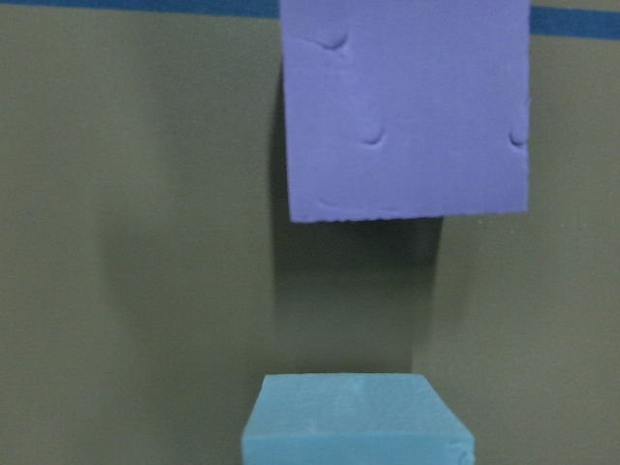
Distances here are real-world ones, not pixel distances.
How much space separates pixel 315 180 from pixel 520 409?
0.484ft

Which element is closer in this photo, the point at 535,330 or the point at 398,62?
the point at 398,62

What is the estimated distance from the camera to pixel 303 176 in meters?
0.111

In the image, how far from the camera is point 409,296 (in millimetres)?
179

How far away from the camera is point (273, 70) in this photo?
0.163 m

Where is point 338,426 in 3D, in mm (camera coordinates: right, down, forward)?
(7, 50, 115)

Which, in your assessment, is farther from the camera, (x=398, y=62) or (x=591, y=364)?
(x=591, y=364)

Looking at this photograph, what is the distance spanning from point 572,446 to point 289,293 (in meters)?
0.142

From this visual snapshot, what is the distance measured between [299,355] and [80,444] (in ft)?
0.318

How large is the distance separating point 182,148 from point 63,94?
0.046m

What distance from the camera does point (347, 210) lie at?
11.2 cm

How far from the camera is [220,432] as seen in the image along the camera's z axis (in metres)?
0.184

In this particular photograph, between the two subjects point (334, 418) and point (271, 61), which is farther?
point (271, 61)

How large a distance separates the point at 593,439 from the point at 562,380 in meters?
0.033

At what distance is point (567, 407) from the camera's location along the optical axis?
0.190 m

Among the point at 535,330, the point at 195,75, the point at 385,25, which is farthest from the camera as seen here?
the point at 535,330

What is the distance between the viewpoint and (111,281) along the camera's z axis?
0.173 m

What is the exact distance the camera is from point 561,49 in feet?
0.551

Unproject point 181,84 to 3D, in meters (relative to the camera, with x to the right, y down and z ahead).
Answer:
(-0.047, -0.053, 0.163)

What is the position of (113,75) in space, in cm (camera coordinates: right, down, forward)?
(-7.1, -5.6, 16.1)

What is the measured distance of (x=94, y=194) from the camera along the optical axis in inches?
6.58

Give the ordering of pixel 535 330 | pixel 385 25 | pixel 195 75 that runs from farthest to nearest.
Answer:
1. pixel 535 330
2. pixel 195 75
3. pixel 385 25
